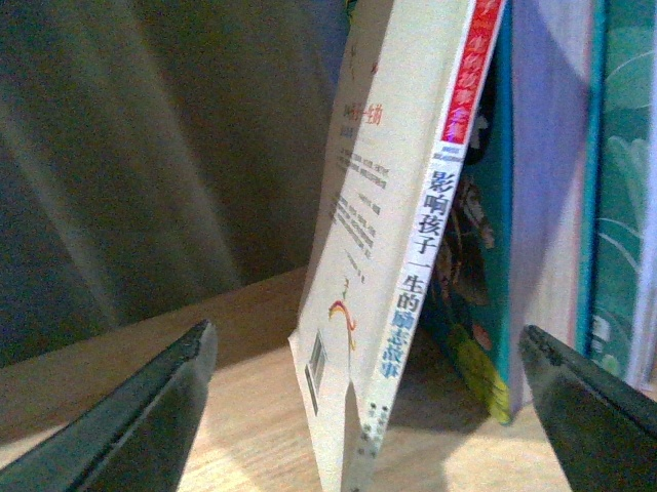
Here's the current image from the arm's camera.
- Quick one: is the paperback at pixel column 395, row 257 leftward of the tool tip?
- nope
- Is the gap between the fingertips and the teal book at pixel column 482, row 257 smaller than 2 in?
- nope
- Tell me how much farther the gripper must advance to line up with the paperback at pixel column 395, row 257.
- 0.9 in
